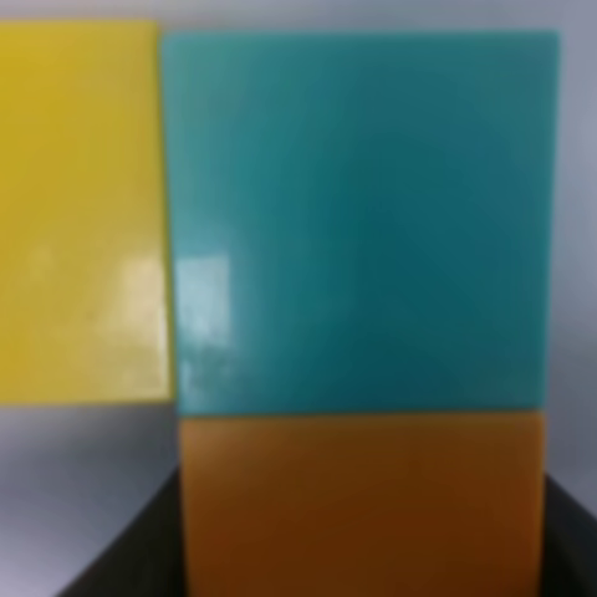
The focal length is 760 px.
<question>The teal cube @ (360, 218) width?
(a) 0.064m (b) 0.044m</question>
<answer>b</answer>
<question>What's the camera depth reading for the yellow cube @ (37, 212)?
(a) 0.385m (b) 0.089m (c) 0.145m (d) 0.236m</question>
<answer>b</answer>
